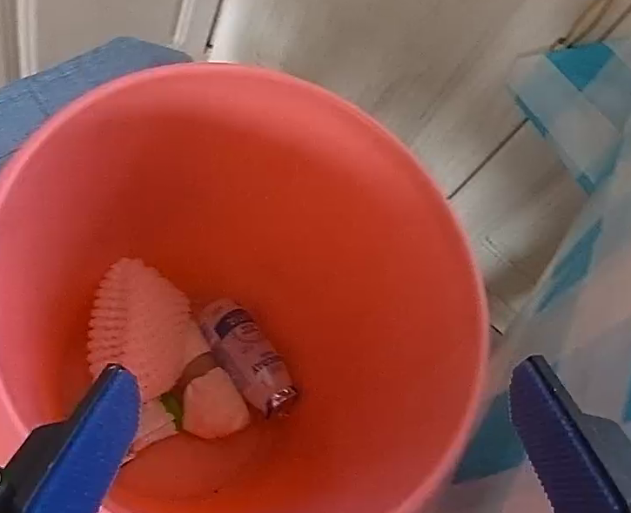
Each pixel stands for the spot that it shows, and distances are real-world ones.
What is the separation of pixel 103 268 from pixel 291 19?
18.14 inches

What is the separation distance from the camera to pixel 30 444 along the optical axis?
3.16 inches

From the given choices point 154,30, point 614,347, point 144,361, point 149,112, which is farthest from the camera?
point 154,30

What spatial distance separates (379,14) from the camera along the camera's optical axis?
0.575 metres

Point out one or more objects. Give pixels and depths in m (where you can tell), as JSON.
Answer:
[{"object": "small crinkled pink wrapper", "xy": [250, 358], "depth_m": 0.385}, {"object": "pink ridged foam fruit net", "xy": [141, 323]}]

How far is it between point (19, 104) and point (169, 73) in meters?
0.079

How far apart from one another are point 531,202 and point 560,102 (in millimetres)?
175

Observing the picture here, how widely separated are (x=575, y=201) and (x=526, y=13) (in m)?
0.238

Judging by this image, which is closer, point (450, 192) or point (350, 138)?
point (350, 138)

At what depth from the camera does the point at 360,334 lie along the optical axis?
31.4 cm

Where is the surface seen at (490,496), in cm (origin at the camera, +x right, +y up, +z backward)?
(6.9, -9.6, -18.9)

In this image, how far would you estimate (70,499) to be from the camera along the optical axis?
0.078 metres

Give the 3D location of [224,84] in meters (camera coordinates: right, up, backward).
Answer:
(-0.043, 0.079, -0.237)

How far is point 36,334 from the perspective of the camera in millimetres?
262

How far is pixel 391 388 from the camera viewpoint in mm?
276

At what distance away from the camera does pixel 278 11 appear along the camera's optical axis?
2.141 ft

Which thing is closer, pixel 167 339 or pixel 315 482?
pixel 315 482

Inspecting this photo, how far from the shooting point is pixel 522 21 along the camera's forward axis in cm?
48.5
